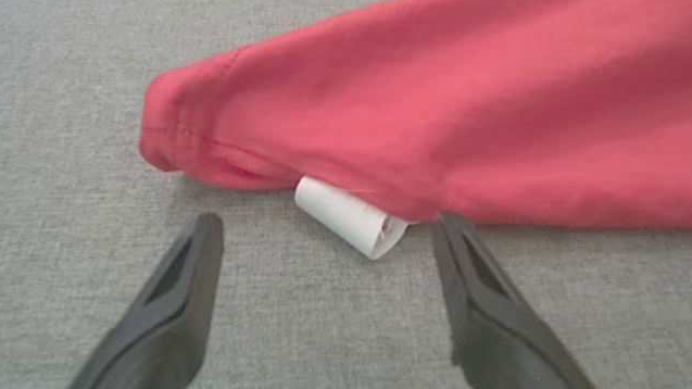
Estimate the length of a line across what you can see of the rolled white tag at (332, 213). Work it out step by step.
Actual size: about 3.1 cm
Opposite edges: (295, 195), (396, 244)
Size in pixels = sqrt((396 - 295)^2 + (244 - 195)^2) = 112 px
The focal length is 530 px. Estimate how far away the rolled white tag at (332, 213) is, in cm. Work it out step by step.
Depth = focal length * actual size / size in pixels = 530 * 3.1 / 112 = 14.7 cm
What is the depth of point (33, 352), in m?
0.12
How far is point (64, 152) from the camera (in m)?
0.17
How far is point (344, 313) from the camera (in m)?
0.13
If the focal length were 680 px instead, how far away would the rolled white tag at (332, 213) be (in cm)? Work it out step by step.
Depth = focal length * actual size / size in pixels = 680 * 3.1 / 112 = 18.8 cm
